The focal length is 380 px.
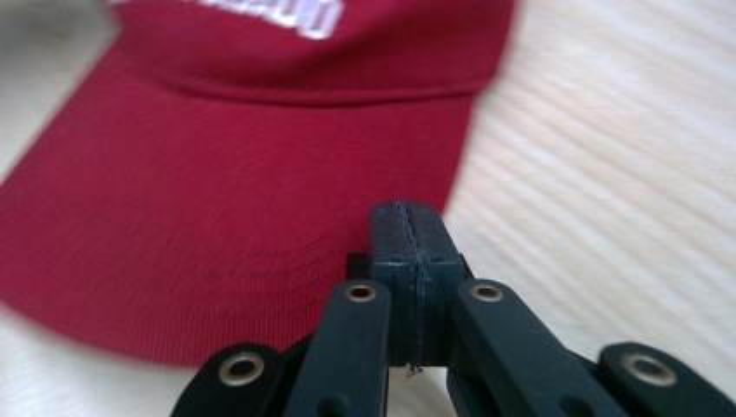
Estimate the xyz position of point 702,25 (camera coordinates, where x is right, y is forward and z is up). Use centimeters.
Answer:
(15.0, 16.9, 8.2)

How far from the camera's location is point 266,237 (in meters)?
0.109

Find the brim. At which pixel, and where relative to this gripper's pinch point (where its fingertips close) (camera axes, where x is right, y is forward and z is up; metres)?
(216, 235), offset (-0.053, -0.001, -0.001)

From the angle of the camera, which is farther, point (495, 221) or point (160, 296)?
point (495, 221)

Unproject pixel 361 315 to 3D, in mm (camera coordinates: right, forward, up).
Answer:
(-1, 64, -18)

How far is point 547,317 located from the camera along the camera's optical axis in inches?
4.21

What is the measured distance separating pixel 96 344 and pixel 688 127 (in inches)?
8.07

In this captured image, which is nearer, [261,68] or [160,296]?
[160,296]

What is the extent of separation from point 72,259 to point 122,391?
0.132ft

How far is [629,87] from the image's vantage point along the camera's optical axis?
152 millimetres

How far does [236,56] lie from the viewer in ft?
0.501

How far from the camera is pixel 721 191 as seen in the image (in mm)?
124

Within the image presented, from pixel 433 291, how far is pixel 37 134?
18.1 cm

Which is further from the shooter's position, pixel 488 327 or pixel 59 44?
pixel 59 44

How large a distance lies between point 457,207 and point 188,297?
8.6 centimetres

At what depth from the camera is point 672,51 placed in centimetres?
16.2

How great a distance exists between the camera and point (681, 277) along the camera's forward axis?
0.362 feet

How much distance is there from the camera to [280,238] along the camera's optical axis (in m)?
0.108
